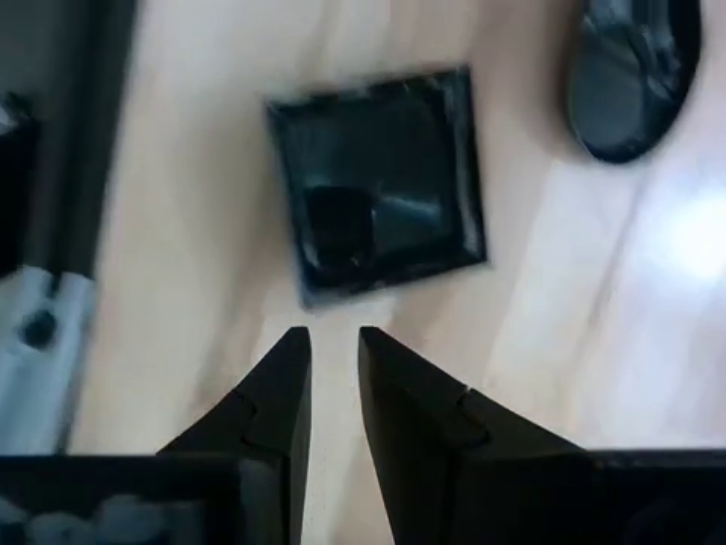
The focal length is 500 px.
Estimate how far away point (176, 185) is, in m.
0.147
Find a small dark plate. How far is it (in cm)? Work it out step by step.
Position in the image: (377, 141)
Opposite edges: (367, 86), (403, 281)
Apparent size = sqrt((403 - 367)^2 + (281 - 86)^2) = 198 px
Real size ≈ 5.7 cm
Distance = focal length * real size / apparent size = 500 * 5.7 / 198 = 14.4 cm
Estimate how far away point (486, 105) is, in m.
0.159
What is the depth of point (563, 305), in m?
0.181
